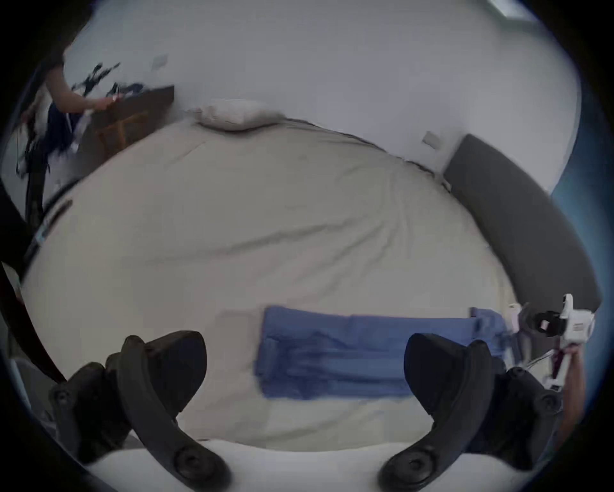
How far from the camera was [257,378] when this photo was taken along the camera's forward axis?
189 millimetres

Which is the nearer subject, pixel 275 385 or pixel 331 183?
pixel 275 385

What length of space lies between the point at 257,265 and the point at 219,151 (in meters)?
0.494

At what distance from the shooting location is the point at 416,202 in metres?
0.743

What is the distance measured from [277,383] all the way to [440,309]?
40.6cm

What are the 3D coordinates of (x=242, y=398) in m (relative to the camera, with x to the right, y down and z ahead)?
(-0.080, 0.189, 0.165)

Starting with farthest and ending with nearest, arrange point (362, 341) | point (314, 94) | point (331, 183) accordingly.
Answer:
point (314, 94) > point (331, 183) > point (362, 341)

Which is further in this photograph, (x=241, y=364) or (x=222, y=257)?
(x=222, y=257)

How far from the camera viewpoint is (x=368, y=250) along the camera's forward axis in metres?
0.405

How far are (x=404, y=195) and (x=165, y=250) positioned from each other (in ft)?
2.894

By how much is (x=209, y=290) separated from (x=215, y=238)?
102mm

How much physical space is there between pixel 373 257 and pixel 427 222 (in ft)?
1.443

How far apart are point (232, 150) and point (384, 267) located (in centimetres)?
61.9

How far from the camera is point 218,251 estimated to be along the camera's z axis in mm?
287

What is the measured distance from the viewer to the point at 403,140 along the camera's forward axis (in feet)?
3.496

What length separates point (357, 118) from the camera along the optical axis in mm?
1001

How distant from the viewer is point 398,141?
3.523 feet

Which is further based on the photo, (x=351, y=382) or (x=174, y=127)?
(x=174, y=127)

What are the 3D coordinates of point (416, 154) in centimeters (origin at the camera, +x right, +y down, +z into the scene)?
(83.6, -71.0, 111.8)

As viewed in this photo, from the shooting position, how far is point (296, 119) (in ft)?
3.443

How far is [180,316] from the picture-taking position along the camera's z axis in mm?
199

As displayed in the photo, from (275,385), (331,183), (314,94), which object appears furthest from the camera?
(314,94)

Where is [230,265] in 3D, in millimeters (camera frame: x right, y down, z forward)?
(-124, 30, 278)
